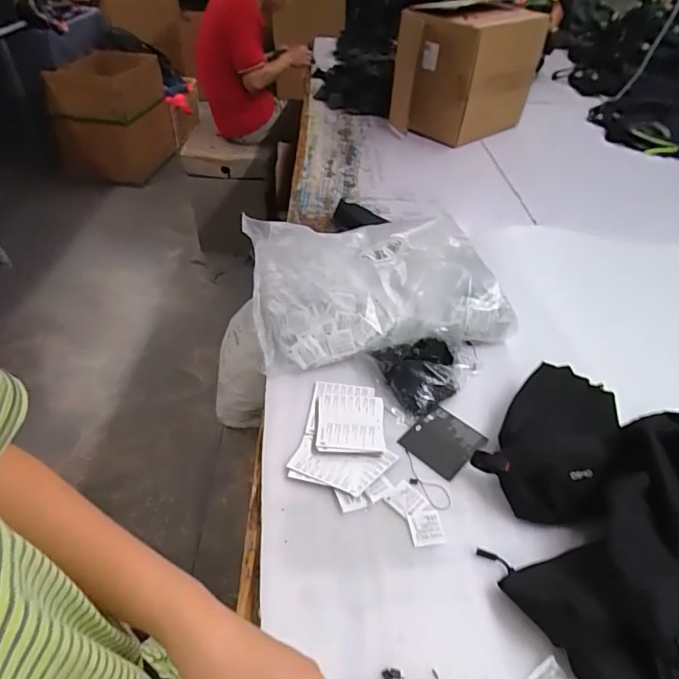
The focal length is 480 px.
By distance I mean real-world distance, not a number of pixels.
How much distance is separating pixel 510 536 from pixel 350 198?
94.4 centimetres

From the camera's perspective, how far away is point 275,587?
1.726 feet

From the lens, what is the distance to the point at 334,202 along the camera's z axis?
1266 mm

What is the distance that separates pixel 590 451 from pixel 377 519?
0.273 m

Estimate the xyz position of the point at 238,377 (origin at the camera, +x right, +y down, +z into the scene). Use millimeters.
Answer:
(-315, 119, 1509)

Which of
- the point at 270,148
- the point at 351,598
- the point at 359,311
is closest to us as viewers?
the point at 351,598

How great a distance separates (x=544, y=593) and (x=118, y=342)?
1.838m

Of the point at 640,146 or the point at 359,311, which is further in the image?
the point at 640,146

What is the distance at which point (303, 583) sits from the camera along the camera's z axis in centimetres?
53.1

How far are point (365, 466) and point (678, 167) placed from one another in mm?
1863

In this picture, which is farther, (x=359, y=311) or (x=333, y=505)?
(x=359, y=311)

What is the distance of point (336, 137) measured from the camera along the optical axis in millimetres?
1748

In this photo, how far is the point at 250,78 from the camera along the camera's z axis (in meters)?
2.261

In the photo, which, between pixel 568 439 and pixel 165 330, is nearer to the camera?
pixel 568 439

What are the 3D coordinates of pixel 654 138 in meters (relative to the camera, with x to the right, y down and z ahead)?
(1.186, -0.756, 1.826)

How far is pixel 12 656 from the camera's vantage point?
0.606 feet

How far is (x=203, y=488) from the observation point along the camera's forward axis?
5.009ft

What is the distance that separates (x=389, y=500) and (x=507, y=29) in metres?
1.689

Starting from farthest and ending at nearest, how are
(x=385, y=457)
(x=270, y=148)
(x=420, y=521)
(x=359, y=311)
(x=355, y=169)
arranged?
(x=270, y=148), (x=355, y=169), (x=359, y=311), (x=385, y=457), (x=420, y=521)

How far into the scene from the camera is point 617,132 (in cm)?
186.3

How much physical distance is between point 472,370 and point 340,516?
32.3 centimetres

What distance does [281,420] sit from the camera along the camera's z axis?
686mm

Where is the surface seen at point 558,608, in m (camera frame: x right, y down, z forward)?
(0.220, 0.271, 0.488)
